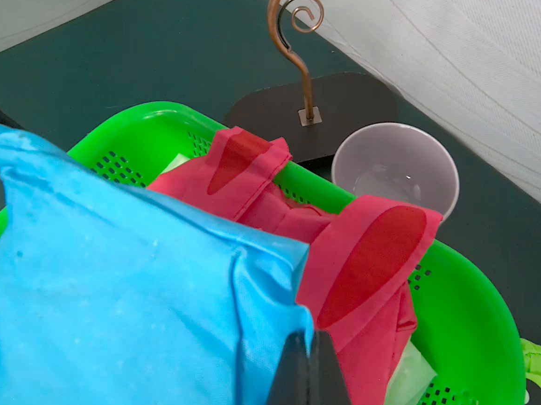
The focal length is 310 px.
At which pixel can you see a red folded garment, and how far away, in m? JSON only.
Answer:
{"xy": [348, 253], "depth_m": 0.194}

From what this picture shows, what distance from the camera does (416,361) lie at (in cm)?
23.9

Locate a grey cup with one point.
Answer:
(396, 176)

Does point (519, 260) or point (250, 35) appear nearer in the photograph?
point (519, 260)

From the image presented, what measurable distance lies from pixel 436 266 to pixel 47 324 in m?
0.220

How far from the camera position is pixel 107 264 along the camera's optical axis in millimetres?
122

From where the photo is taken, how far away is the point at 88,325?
0.403ft

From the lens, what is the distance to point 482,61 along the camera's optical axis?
1.002 ft

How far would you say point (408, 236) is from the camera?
19.3cm

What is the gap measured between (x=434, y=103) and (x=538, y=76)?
0.122 m

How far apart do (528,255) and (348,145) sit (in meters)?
0.212

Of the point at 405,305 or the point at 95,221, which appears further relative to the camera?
the point at 405,305

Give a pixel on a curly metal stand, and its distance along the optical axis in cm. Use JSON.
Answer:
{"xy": [311, 112], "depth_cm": 38.5}

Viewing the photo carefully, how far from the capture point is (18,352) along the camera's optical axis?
129 millimetres

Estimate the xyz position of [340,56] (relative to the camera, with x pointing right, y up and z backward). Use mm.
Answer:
(113, 217, -479)

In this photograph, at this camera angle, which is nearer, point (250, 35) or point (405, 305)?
point (405, 305)

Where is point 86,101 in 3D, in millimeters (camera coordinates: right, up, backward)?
(-277, 144, -486)

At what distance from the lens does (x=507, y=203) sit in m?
0.338

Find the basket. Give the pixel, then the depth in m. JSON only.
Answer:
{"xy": [483, 316], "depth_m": 0.202}

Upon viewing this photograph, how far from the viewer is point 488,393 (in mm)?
192

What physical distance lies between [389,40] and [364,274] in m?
0.325
